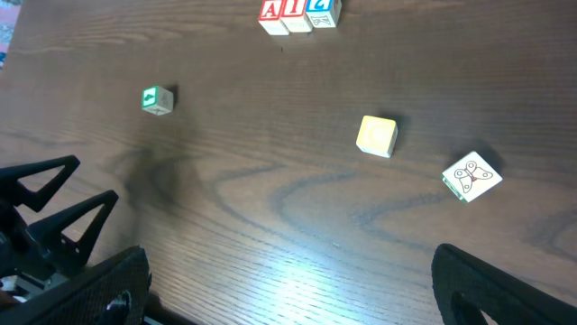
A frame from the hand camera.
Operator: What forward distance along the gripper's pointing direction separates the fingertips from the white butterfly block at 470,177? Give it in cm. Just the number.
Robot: 13.1
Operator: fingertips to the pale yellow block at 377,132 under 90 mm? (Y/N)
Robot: N
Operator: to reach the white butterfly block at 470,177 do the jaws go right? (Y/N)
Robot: Y
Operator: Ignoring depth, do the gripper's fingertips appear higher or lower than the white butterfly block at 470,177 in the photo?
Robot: lower
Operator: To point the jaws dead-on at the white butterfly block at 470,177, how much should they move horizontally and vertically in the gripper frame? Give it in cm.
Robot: right 14.4 and down 3.5
